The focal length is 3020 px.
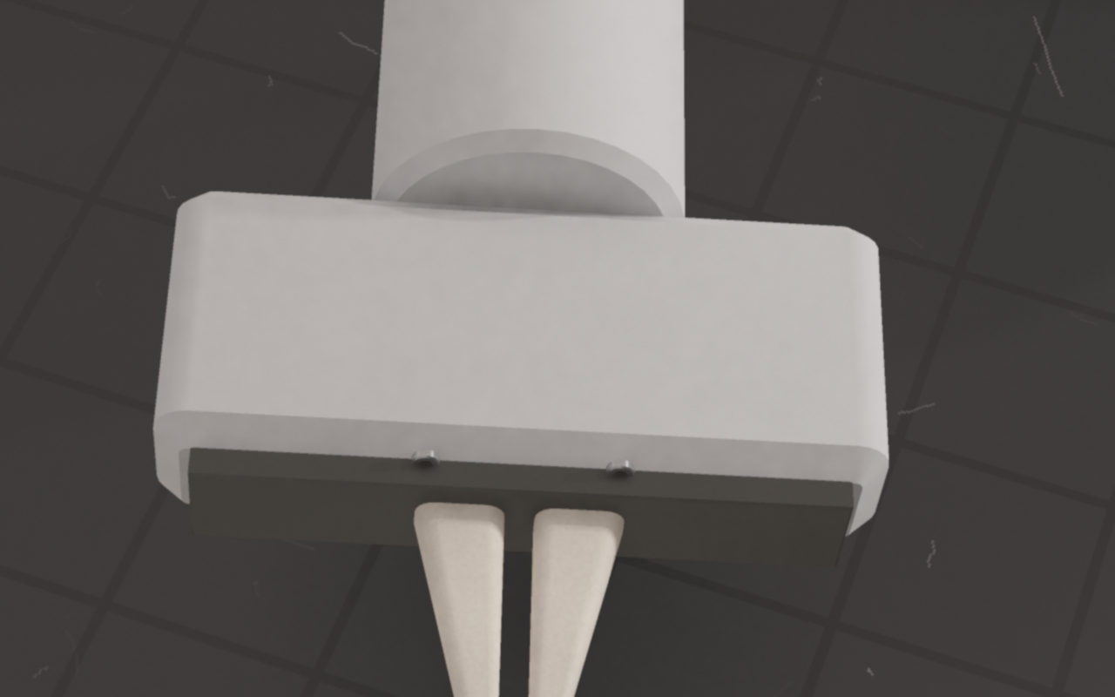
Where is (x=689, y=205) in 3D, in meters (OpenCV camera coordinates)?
(0.036, -0.039, 0.819)

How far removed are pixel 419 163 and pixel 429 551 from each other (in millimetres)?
74

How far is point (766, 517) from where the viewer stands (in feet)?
1.733

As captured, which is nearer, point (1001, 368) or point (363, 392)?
point (363, 392)

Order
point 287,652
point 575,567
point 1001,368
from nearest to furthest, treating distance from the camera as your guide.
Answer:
point 575,567, point 287,652, point 1001,368

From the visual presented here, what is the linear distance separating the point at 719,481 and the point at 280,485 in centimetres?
7.6

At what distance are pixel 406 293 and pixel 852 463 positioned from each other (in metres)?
0.085

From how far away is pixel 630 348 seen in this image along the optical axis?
21.12 inches

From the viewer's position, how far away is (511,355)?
53.4 cm

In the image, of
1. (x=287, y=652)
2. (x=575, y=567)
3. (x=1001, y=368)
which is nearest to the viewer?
(x=575, y=567)

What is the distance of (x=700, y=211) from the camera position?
2.683ft

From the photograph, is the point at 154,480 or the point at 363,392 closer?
the point at 363,392

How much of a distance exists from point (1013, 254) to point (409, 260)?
30.5cm

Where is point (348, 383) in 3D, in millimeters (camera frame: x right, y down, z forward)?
(-37, 6, 528)

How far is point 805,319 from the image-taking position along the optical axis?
1.780 feet

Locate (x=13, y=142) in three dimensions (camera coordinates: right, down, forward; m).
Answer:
(-0.150, -0.057, 0.831)

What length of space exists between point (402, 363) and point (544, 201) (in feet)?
0.151

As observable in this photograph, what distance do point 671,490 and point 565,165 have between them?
0.065m

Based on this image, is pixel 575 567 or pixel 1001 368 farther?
pixel 1001 368

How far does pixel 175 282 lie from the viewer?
1.773ft

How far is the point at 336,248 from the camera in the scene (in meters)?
0.544

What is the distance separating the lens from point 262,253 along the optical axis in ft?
1.780

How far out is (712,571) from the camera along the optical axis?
2.474 feet
